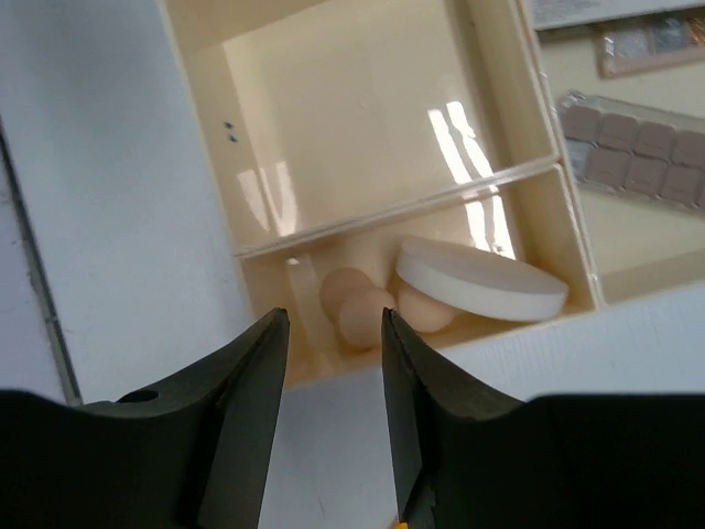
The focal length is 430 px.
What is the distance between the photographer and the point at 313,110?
0.280 metres

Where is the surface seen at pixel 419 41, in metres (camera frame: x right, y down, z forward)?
(0.042, -0.144, 0.269)

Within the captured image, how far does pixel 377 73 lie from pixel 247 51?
0.289 ft

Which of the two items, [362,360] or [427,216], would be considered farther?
[427,216]

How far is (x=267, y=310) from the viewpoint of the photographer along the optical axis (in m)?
0.238

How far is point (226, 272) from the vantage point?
0.974 feet

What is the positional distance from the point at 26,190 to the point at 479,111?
323mm

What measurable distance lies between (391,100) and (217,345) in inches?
7.94

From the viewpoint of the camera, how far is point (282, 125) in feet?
0.930

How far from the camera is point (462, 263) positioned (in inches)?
8.73

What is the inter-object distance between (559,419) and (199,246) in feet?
0.962

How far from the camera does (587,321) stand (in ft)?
0.890

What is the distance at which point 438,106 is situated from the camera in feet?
0.885

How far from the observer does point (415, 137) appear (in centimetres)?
27.3

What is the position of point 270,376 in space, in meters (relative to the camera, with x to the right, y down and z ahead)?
(-0.022, 0.028, 0.115)

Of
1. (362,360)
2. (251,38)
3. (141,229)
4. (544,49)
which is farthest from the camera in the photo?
(141,229)

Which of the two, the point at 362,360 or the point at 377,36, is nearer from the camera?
the point at 362,360
